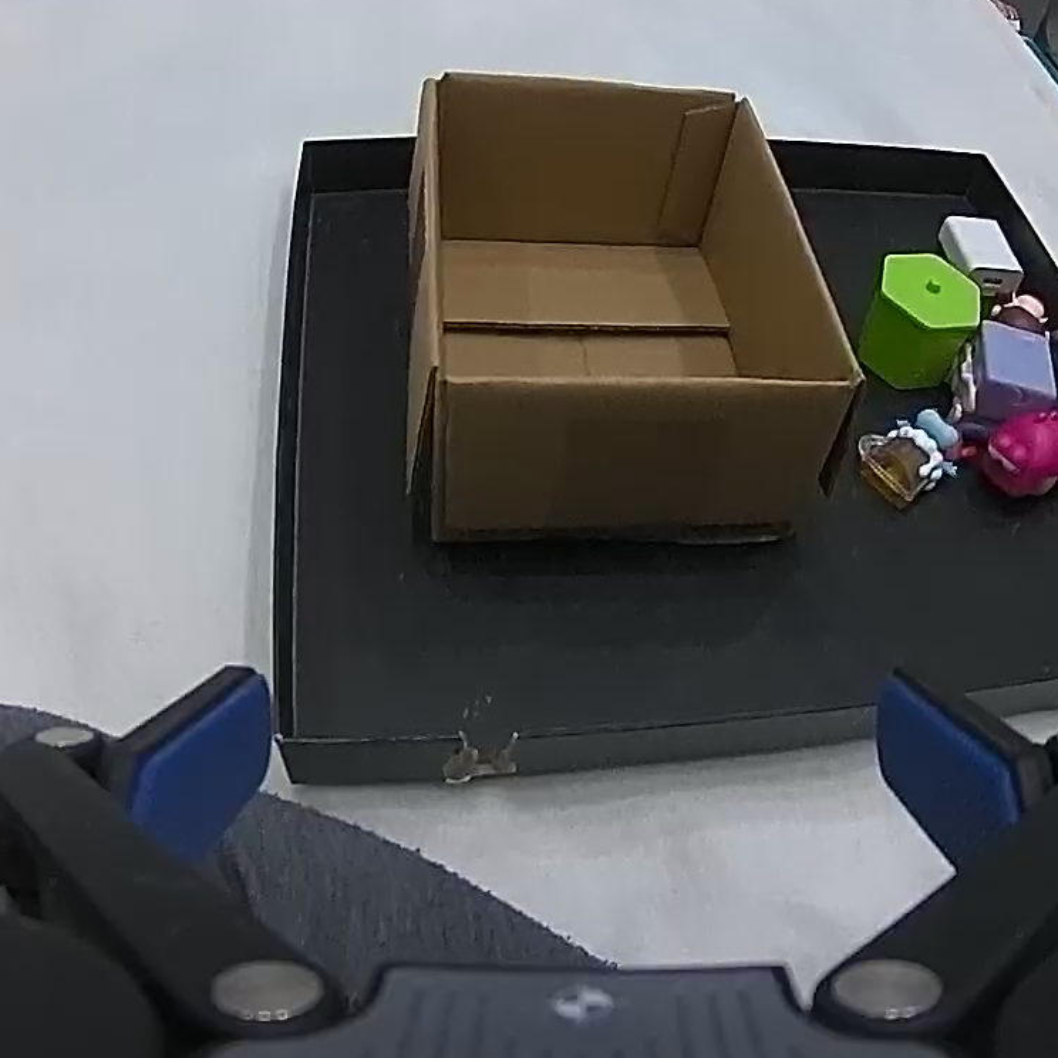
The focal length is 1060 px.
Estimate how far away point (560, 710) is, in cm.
37.3
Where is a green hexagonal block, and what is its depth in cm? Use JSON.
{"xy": [925, 310], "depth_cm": 47.2}
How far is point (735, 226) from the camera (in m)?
0.477
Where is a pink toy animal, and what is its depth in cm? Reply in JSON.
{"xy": [1034, 451], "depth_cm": 44.4}
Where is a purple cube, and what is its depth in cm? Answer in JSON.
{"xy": [1011, 361], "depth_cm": 46.6}
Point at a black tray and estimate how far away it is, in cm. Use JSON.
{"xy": [411, 650], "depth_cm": 38.0}
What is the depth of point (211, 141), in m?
0.558
